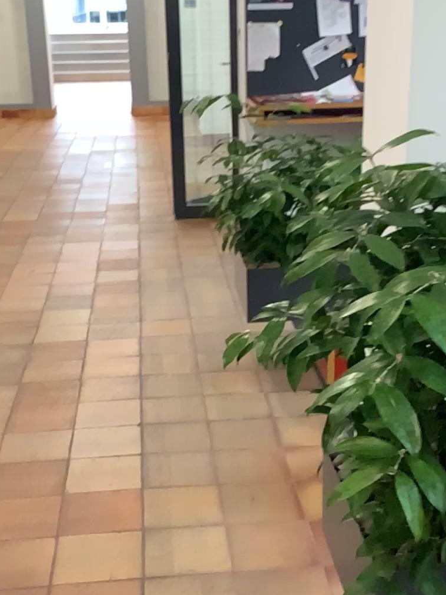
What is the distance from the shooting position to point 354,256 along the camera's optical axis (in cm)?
167

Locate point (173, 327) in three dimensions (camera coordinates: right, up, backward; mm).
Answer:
(-232, -141, -4466)

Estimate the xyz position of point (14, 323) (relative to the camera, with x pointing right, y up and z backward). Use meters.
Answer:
(-1.02, -0.12, -4.63)

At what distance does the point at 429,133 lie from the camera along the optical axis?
2307mm

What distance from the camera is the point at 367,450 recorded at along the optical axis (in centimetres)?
145

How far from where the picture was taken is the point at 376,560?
164cm

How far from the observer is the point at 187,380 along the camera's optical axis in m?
3.88

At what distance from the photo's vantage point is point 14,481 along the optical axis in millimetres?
3099

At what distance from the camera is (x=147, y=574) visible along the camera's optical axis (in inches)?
102

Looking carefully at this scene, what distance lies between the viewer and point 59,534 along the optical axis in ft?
9.15

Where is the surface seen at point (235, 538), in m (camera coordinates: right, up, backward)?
(0.04, -0.71, -2.75)

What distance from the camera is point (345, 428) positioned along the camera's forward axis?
1.50 m
